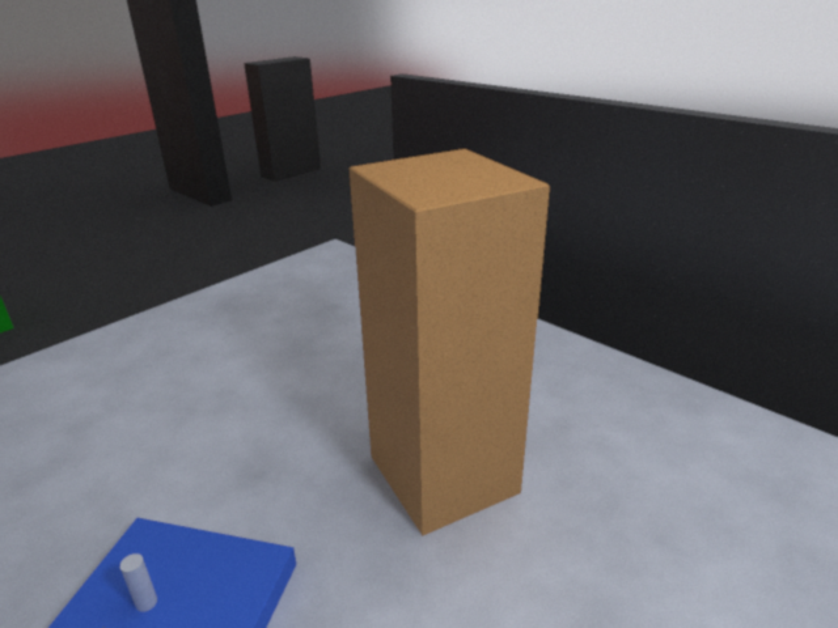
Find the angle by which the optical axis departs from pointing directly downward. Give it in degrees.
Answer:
60 deg.
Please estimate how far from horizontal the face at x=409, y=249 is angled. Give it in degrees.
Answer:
90 deg.
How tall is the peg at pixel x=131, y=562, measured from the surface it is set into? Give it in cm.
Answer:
2.9 centimeters.
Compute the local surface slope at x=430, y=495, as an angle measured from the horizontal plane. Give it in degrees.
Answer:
90 deg.
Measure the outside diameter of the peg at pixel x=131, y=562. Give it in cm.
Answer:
1.0 centimeters.
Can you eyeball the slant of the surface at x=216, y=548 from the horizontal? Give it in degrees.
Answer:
0 deg.
